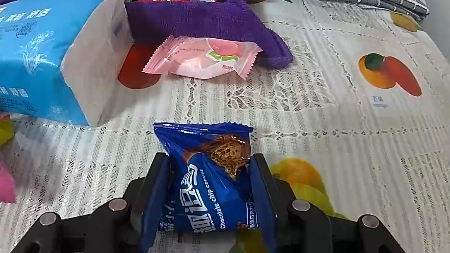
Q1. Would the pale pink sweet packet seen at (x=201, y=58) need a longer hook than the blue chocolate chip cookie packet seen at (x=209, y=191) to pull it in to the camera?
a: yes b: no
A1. a

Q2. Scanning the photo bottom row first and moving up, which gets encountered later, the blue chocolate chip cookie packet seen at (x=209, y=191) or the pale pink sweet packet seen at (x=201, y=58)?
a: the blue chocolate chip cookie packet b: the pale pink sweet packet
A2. b

